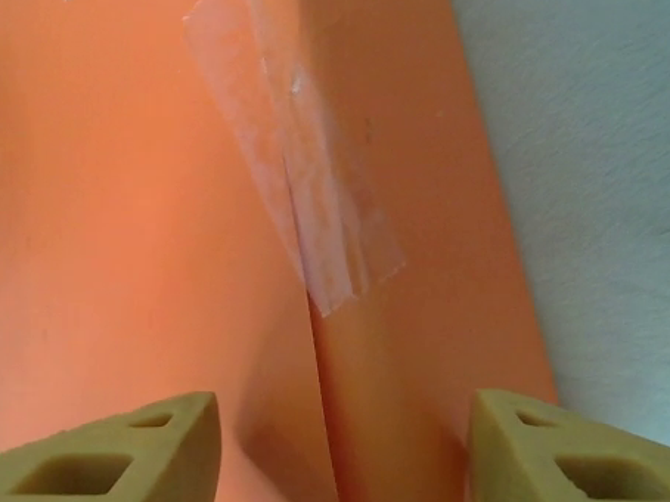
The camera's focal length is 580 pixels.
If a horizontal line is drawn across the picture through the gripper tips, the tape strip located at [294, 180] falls above it.
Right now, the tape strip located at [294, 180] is 3.9 centimetres from the gripper tips.
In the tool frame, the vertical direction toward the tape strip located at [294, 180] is up.
